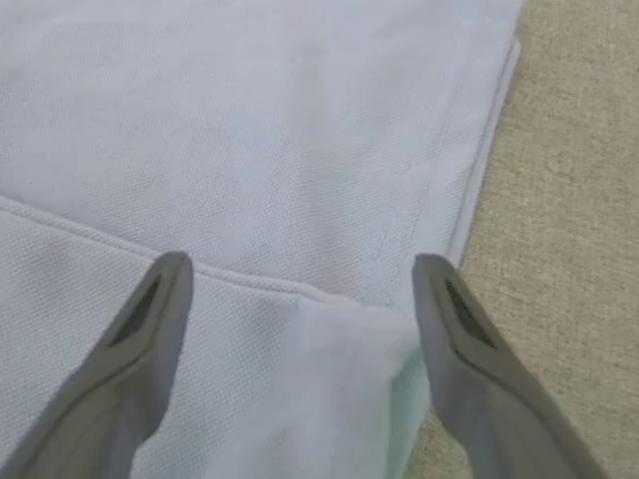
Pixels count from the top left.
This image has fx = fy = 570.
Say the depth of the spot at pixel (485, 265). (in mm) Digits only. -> 166
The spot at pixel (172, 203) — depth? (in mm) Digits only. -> 157
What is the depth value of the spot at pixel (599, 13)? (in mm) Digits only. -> 226
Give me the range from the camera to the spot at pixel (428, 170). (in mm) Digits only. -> 175
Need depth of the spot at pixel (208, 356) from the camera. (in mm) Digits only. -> 142
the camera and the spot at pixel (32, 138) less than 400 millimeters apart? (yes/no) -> yes
